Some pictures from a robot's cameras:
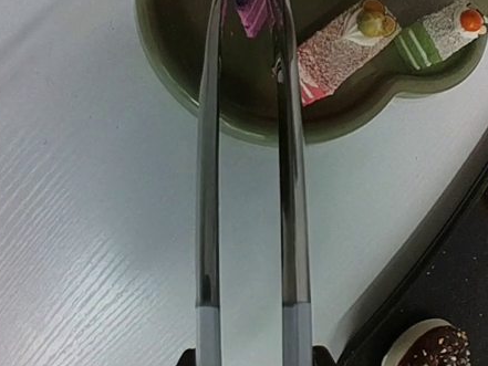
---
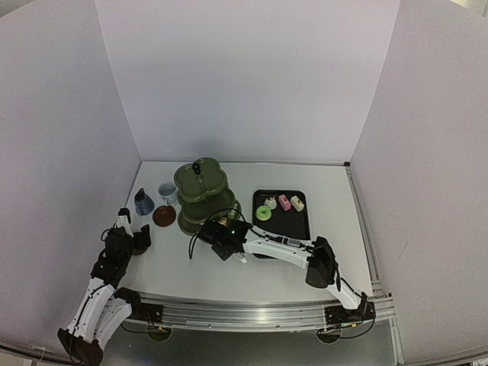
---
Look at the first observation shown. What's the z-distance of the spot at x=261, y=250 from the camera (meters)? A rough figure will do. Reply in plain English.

Roughly 0.21 m.

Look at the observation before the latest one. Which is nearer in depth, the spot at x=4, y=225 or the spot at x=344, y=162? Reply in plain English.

Should be the spot at x=4, y=225.

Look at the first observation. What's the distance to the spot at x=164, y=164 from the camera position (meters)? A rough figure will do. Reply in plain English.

Roughly 0.19 m.

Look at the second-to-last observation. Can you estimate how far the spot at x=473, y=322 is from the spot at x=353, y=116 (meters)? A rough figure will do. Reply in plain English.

They're about 0.20 m apart.

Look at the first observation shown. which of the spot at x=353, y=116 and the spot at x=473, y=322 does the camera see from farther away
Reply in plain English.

Probably the spot at x=473, y=322.

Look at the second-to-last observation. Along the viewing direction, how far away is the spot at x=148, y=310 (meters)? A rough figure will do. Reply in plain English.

It's about 0.20 m away.

